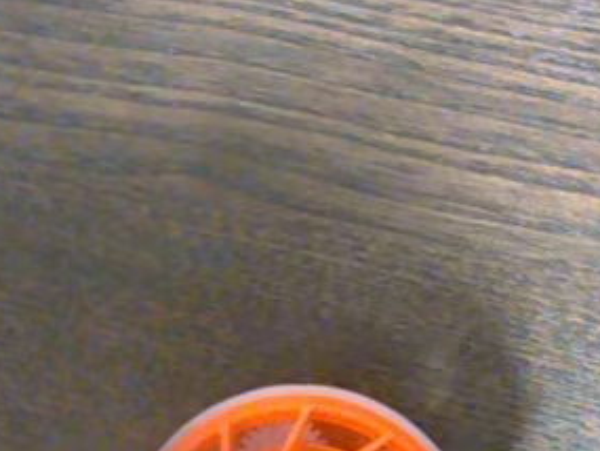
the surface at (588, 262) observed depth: 12.2 centimetres.
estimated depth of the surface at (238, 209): 12.6 centimetres.
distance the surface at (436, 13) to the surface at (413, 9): 0.4 centimetres.
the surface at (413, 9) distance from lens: 13.3 centimetres.
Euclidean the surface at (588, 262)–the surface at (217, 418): 7.1 centimetres.
